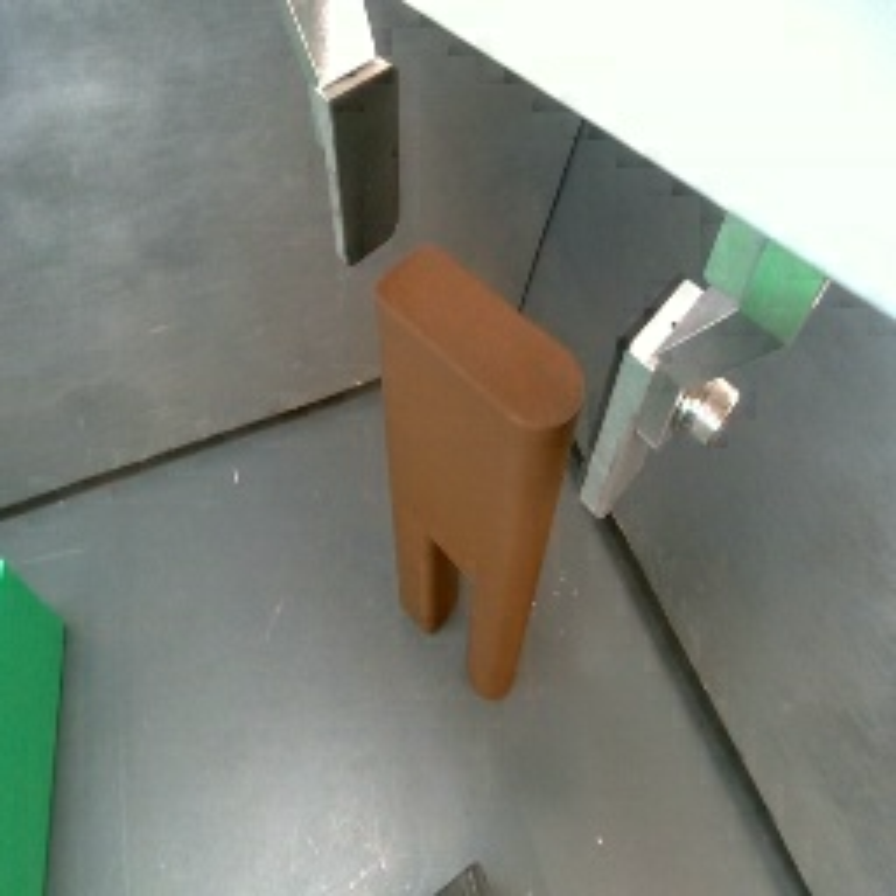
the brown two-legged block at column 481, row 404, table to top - 5.9 in
